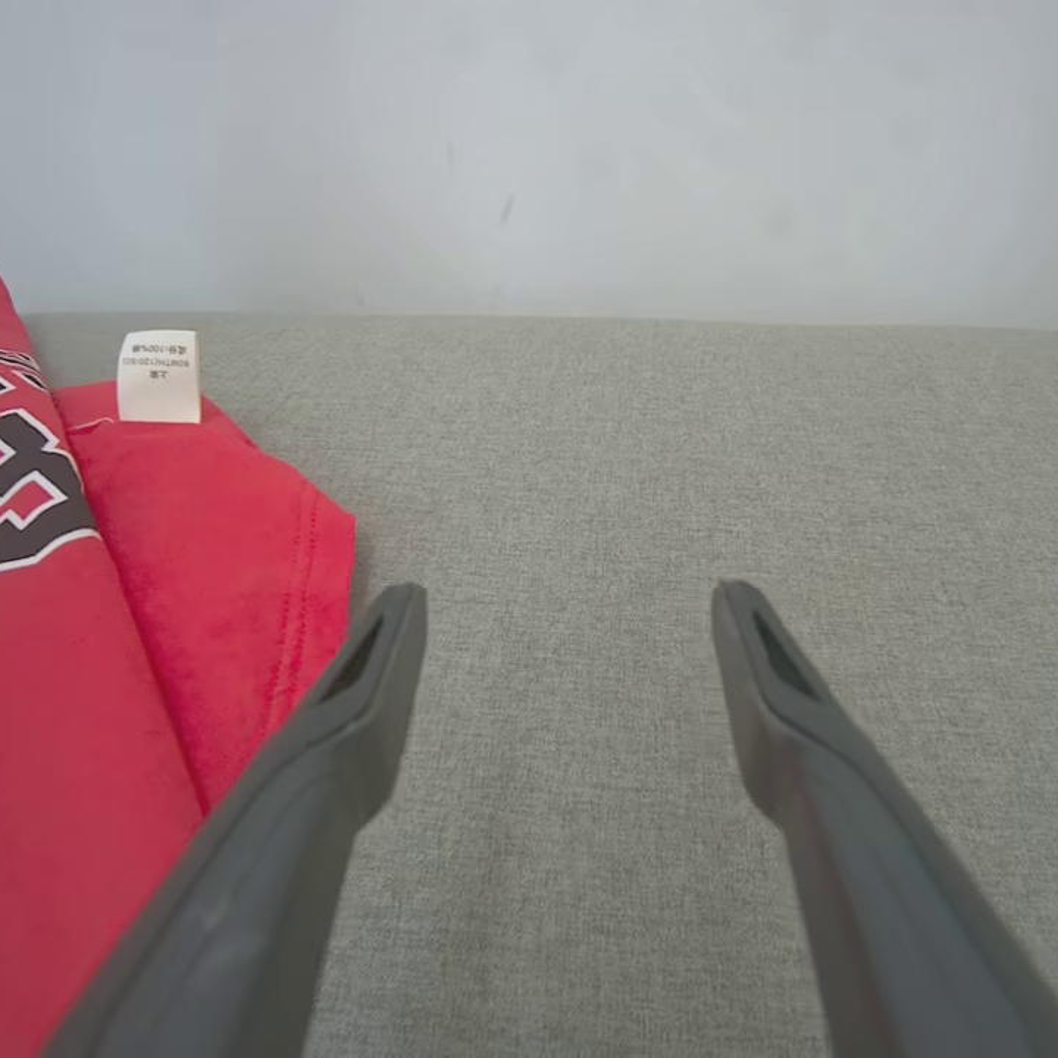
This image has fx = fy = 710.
Hey, how would you shift the red garment located at (x=224, y=531) so it ends up where the small white label located at (x=159, y=357) is? Use the camera's left/right, up/down and forward/back. Give it in centimeters. Positive means right and down and forward. -3.2, -5.8, 2.0
Does the small white label located at (x=159, y=357) stay within the width that fits between gripper fingers opened to 1.4 centimeters? Return a boolean. False
